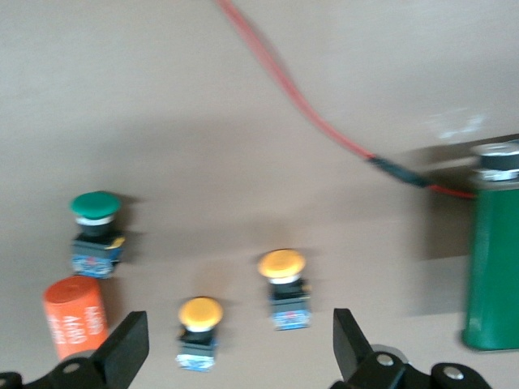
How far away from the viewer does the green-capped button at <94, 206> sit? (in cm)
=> 27.7 cm
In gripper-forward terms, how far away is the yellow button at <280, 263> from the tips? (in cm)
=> 13.2 cm
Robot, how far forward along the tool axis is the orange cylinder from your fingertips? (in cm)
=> 13.1 cm
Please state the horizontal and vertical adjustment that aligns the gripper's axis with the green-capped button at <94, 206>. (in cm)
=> Left 13.8 cm, up 4.5 cm
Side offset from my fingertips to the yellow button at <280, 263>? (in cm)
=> Right 2.7 cm
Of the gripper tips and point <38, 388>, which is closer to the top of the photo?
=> The gripper tips
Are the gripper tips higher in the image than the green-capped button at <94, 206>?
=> No
